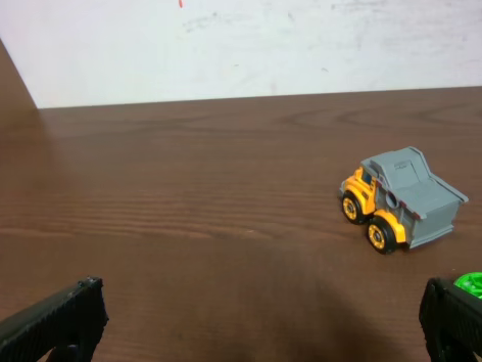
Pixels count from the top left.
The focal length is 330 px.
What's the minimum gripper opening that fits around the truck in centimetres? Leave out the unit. 8.9
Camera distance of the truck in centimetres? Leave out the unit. 26.6
